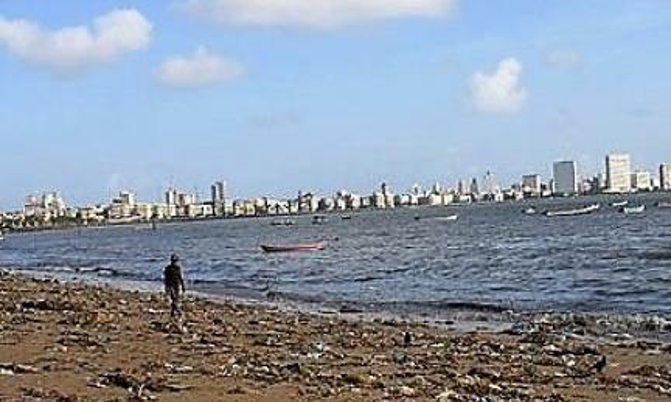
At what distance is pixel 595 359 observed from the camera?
63.4 feet

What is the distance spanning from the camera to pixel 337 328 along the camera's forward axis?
26.2m

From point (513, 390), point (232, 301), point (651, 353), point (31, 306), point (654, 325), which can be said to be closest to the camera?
point (513, 390)

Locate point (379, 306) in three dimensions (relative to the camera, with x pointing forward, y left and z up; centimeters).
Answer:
(3510, -151, -359)

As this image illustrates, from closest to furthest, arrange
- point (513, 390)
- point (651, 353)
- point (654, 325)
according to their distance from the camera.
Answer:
point (513, 390) → point (651, 353) → point (654, 325)

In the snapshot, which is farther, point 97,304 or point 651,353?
point 97,304

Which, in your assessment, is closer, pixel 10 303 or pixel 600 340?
pixel 600 340

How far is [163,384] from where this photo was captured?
608 inches

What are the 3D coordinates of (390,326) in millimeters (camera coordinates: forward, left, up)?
(27105, -1451, -3304)

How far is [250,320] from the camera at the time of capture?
28.5 m

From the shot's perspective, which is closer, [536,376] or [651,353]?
[536,376]

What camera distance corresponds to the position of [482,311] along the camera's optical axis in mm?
32384

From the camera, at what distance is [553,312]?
3061 centimetres

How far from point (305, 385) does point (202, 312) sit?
1590 cm

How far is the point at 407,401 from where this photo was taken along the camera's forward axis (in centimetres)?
1411

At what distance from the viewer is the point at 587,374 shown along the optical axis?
17306 millimetres

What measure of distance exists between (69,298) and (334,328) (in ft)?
43.8

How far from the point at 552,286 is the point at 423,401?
88.0ft

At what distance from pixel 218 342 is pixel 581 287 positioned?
1988 centimetres

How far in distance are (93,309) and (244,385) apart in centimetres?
1652

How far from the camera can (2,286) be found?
43886 mm

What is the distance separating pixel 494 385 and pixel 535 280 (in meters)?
28.4

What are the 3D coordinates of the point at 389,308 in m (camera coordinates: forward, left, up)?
(34.33, -1.79, -3.57)
